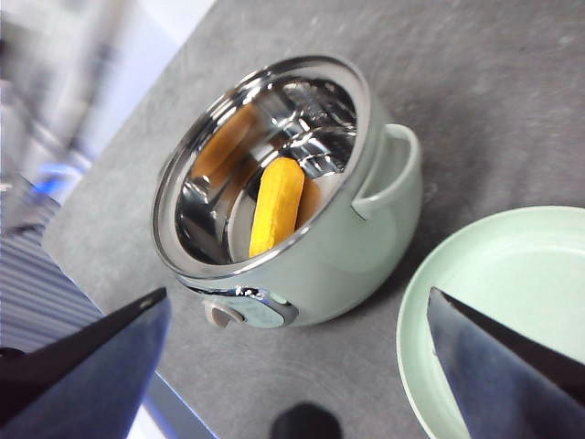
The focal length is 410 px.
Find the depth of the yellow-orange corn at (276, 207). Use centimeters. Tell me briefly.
Seen from the camera, the yellow-orange corn at (276, 207) lies at a depth of 39.1 cm.
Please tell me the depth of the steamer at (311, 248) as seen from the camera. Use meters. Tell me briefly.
The range from the camera to the steamer at (311, 248) is 0.297 m.
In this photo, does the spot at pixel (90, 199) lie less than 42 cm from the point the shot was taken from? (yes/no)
No.
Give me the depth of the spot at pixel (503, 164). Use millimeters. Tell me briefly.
The spot at pixel (503, 164) is at a depth of 380 mm.
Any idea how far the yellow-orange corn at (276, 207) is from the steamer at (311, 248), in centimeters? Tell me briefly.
Between the yellow-orange corn at (276, 207) and the steamer at (311, 248), the distance is 10.4 cm.
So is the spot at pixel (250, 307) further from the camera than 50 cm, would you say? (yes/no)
No.
